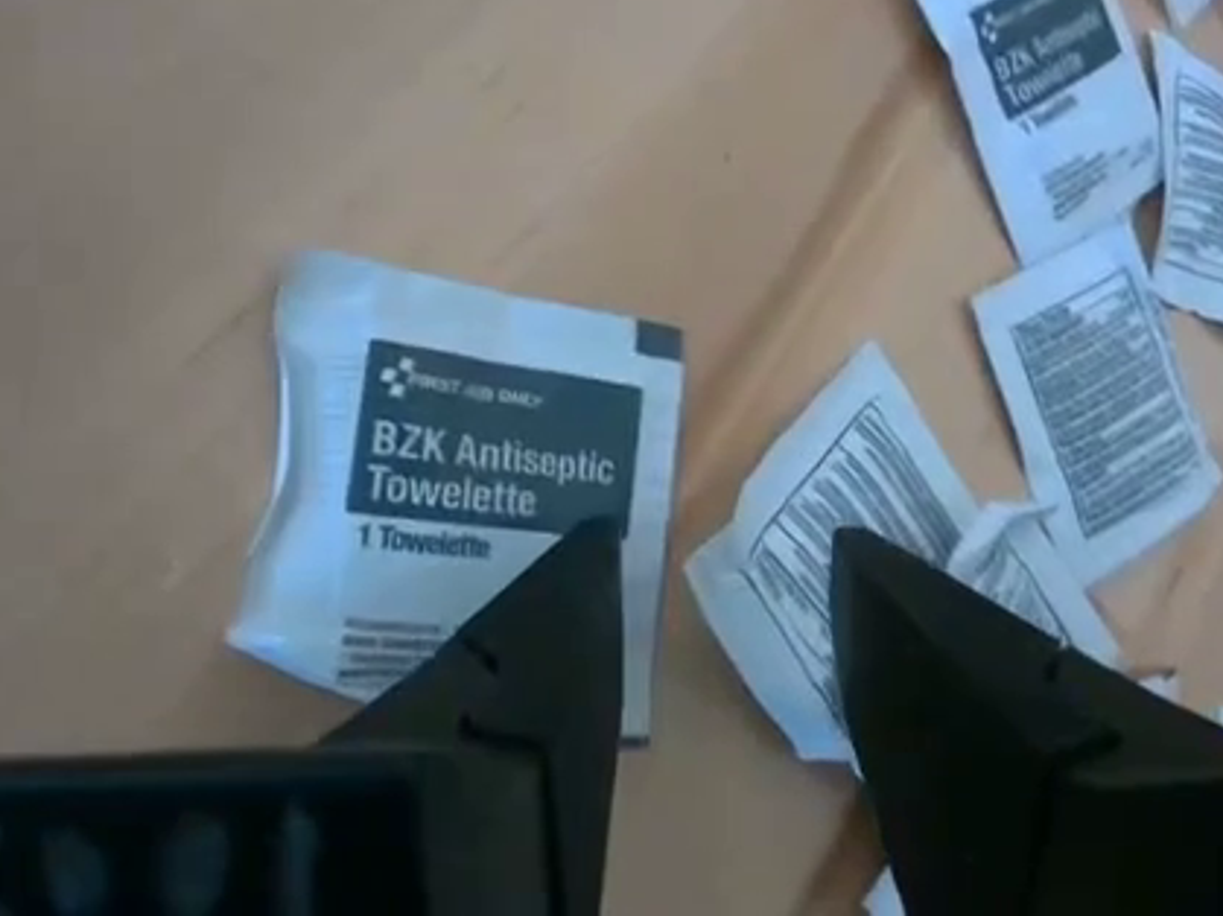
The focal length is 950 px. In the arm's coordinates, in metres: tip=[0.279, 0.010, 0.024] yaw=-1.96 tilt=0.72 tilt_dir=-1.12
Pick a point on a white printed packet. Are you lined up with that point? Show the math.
White printed packet: at (480, 401)
Going straight down, the gripper lands at: (649, 563)
Error right in the image ≈ -0.025 m
Error up in the image ≈ 0.020 m
Image right, in the arm's axes = (cos(yaw), sin(yaw)) = (cos(-1.96), sin(-1.96)) = (-0.379, -0.925)
Image up, in the arm's axes = (-sin(yaw), cos(yaw)) = (0.925, -0.379)
Move = error right · image right + error up · image up = -0.025 · (-0.379, -0.925) + 0.020 · (0.925, -0.379) = (0.028, 0.016) m
Target = tip + move = (0.279, 0.010) + (0.028, 0.016) = (0.307, 0.026) m
Length of the move = √(0.028² + 0.016²) = 0.032 m
Lined up (within 0.02 m)? 0.032 ≥ 0.02, so no
